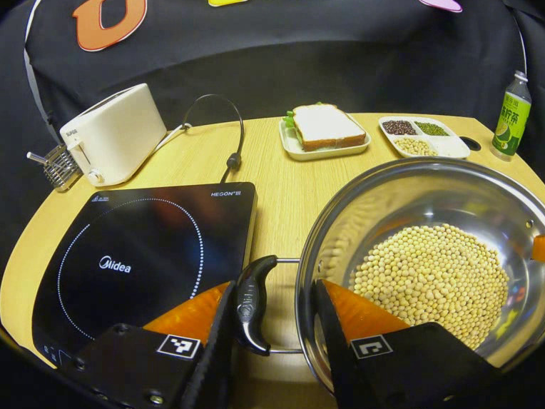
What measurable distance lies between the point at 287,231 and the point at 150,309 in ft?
0.528

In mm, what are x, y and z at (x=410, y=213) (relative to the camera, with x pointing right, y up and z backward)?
(136, -13, -196)

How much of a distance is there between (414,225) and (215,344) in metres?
0.210

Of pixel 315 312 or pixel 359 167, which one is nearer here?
pixel 315 312

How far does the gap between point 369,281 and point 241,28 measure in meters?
0.578

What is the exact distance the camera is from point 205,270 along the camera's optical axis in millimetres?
167

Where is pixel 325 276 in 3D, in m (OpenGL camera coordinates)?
(0.038, -0.060, -0.156)

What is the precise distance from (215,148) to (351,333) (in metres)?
0.390

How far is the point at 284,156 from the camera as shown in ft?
1.135

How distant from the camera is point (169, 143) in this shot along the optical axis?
1.476 ft

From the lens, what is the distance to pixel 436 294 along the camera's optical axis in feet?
0.464

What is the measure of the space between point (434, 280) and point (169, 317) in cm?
20.1

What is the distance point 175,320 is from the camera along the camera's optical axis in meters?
0.092

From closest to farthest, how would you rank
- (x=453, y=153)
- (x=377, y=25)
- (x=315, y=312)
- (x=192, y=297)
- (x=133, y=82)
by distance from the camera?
(x=315, y=312) < (x=192, y=297) < (x=453, y=153) < (x=377, y=25) < (x=133, y=82)

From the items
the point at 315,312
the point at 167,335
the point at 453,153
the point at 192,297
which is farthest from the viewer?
the point at 453,153

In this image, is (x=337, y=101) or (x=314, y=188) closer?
(x=314, y=188)

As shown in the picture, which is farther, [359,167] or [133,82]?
[133,82]

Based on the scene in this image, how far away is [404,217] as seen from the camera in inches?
7.74

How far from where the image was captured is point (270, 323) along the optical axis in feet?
0.564

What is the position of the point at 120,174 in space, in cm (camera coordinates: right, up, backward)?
(-27.2, 5.4, -33.8)

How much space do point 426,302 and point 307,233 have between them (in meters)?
0.145

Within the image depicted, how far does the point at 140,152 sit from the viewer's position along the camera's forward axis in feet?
1.230

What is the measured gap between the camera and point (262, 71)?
17.52 inches
